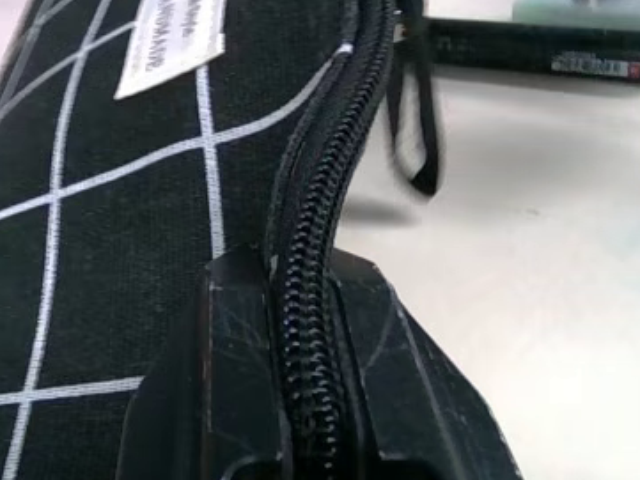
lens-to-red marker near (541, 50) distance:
10 inches
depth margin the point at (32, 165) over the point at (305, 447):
3 inches
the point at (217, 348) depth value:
3 inches
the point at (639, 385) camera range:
6 inches
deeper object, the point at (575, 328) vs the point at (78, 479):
the point at (575, 328)
